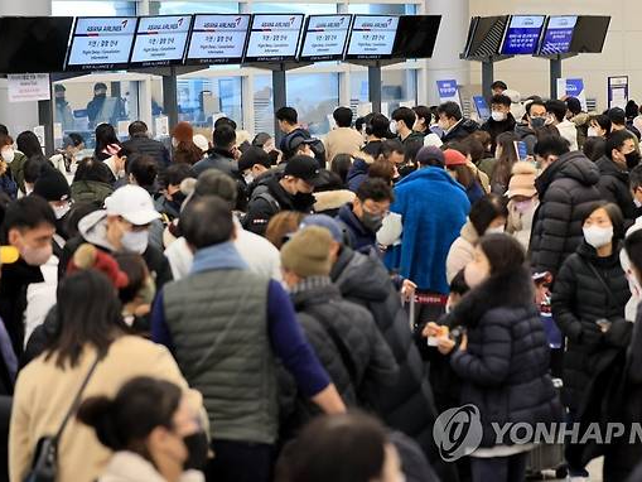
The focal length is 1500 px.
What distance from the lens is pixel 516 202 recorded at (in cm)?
903

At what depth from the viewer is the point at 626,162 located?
10.6m

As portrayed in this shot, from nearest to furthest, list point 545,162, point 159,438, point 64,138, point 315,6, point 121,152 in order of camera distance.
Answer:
point 159,438
point 545,162
point 121,152
point 64,138
point 315,6

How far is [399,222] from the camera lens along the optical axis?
872 cm

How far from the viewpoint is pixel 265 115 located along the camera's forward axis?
21.5m

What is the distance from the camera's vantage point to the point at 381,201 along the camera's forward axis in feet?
23.9

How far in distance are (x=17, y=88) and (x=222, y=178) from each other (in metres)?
6.54

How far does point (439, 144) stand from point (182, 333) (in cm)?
676

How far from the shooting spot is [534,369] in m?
5.99

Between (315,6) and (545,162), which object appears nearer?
(545,162)

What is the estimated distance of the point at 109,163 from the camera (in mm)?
11327

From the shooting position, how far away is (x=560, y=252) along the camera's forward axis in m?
8.30

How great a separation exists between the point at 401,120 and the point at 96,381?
878 centimetres

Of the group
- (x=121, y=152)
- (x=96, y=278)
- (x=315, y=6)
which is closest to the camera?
(x=96, y=278)

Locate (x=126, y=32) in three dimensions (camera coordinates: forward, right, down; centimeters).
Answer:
(1383, -180, -193)

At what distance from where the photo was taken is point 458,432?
20.5ft

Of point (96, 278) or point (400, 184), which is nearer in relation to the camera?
point (96, 278)

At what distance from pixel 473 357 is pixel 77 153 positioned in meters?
10.4

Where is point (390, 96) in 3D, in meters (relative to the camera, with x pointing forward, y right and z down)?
(24.27, 1.13, -2.34)

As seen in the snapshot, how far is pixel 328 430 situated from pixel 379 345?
234 cm

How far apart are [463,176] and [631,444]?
4131mm

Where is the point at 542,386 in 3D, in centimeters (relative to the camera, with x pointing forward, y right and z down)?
(607, 90, 59)

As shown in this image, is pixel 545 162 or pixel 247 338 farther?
pixel 545 162
